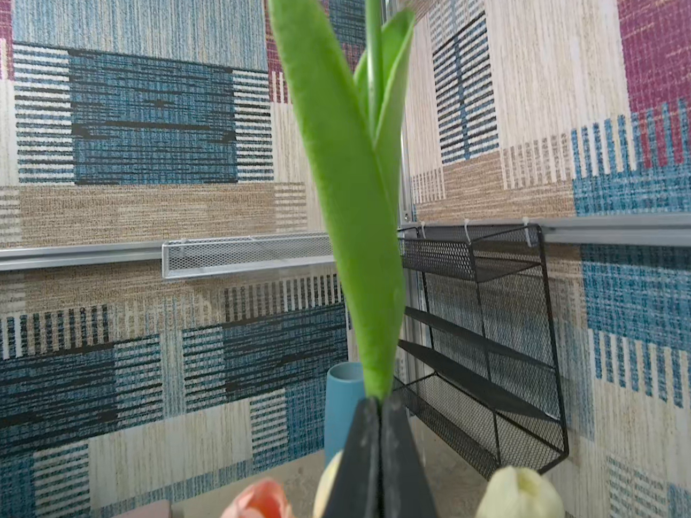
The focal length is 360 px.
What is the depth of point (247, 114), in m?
0.727
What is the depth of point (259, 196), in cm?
73.4
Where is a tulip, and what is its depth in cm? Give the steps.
Pixel: (521, 513)
Edge pixels: (480, 504), (562, 504)
Size in the image = 562 - 480 = 82 px
Actual size: about 2.6 cm
Distance from the camera = focal length * actual size / size in the image = 360 * 2.6 / 82 = 11.4 cm
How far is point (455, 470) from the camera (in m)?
0.613
